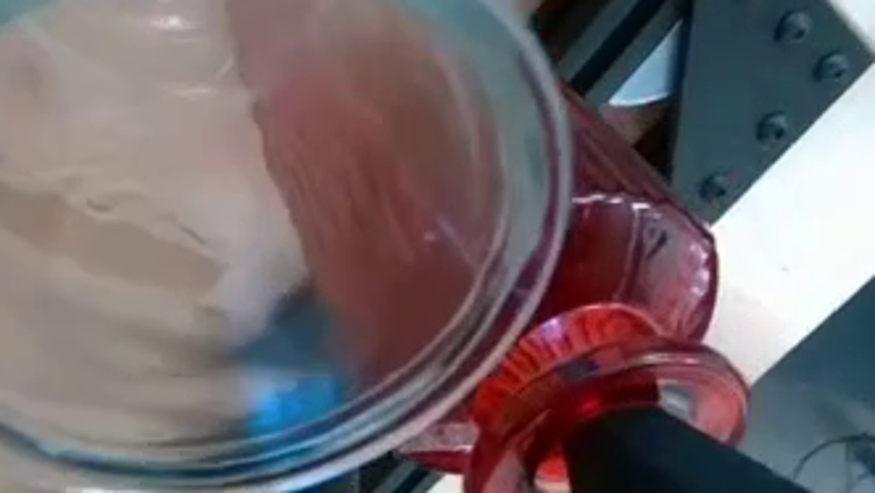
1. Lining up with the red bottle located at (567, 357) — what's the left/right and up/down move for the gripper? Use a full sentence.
Aiming the tool tip at the red bottle located at (567, 357) without moving forward requires 0.4 inches right and 0.4 inches up.
